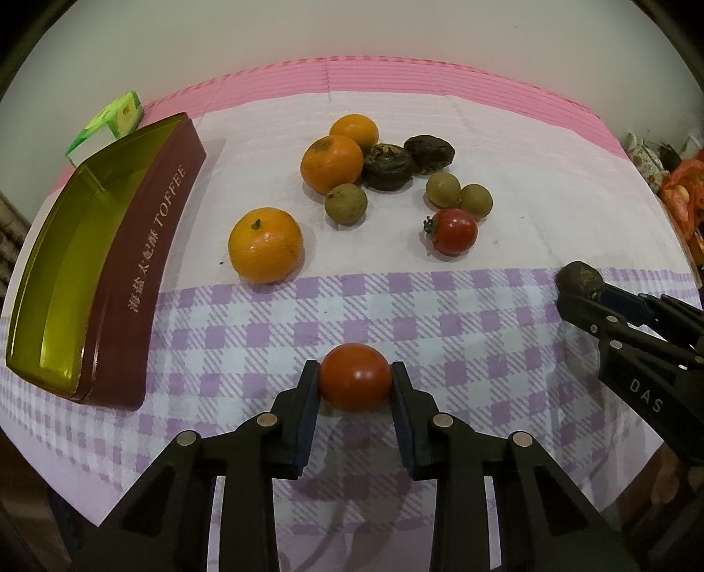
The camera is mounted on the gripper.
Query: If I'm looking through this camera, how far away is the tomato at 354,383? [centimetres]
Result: Looks like 10.1 centimetres.
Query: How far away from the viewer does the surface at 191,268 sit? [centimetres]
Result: The depth is 15.4 centimetres.
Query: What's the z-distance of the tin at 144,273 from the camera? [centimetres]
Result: Roughly 13.2 centimetres from the viewpoint.
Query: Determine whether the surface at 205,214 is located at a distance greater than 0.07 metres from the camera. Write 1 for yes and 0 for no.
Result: 1
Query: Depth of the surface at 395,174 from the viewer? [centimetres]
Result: Roughly 16.6 centimetres.
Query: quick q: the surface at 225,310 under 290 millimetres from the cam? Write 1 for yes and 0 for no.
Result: 1
